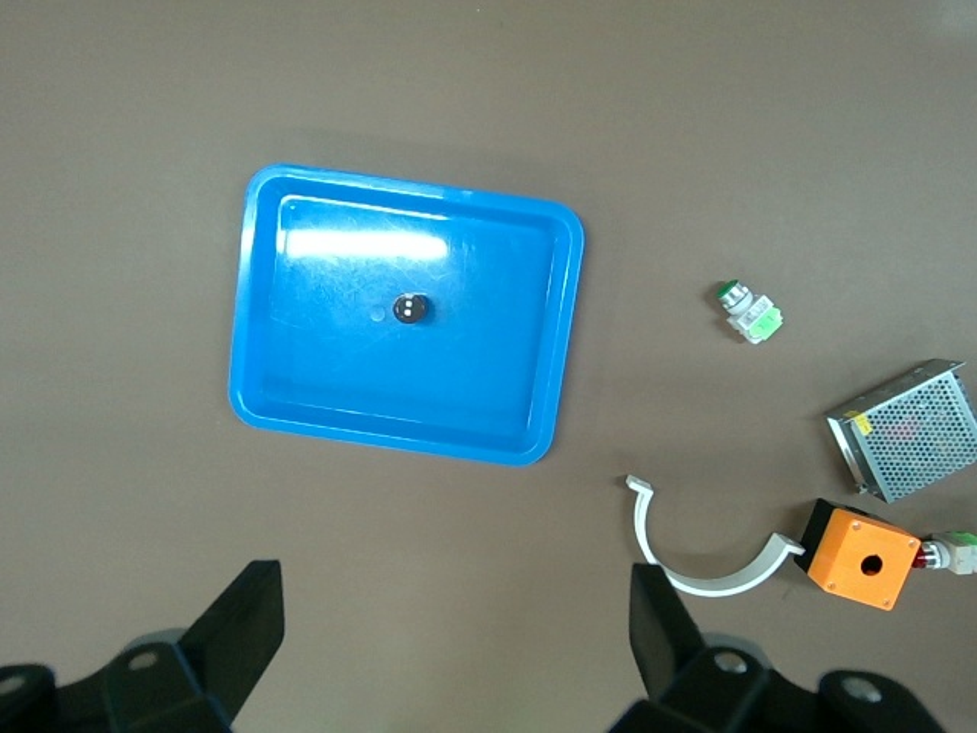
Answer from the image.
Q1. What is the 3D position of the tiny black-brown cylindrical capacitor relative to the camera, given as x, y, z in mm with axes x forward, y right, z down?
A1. 566, -78, -62

